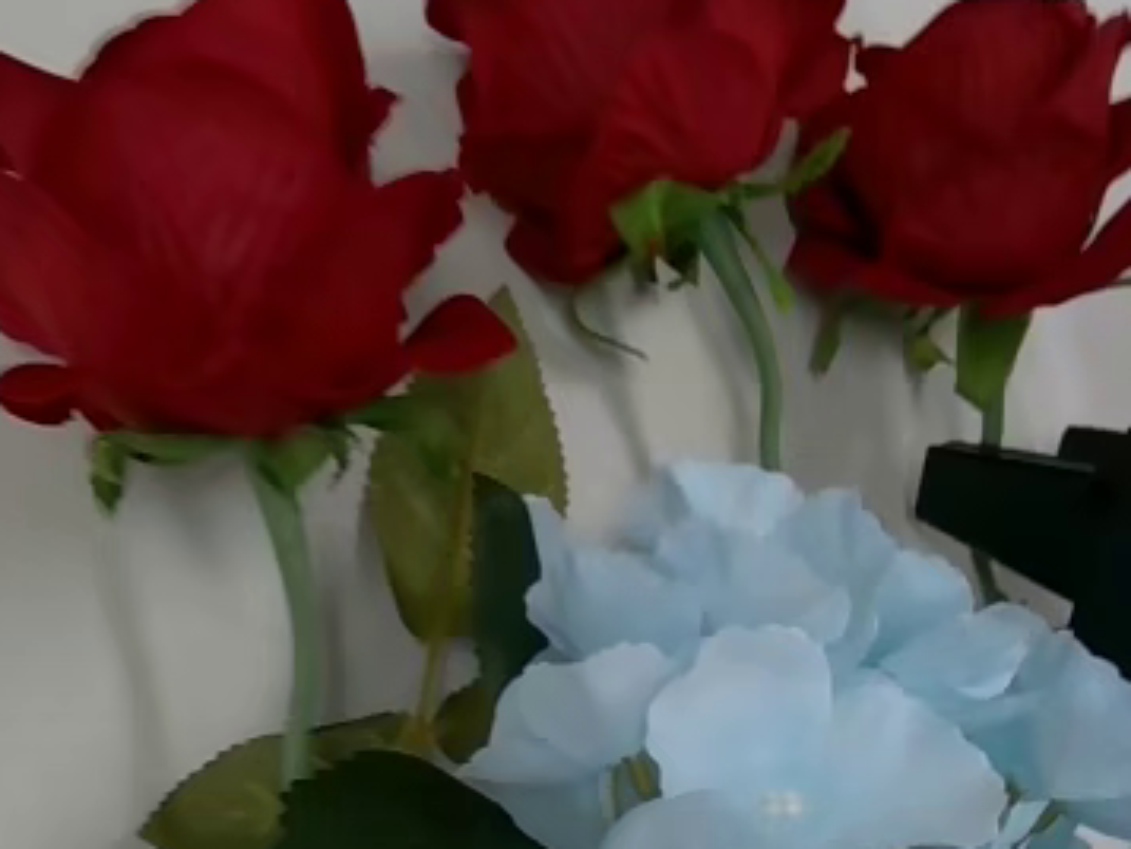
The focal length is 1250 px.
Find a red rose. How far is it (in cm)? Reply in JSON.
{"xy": [217, 210], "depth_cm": 17.7}
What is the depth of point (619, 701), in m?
0.184
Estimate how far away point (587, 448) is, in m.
0.284
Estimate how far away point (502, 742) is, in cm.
19.6
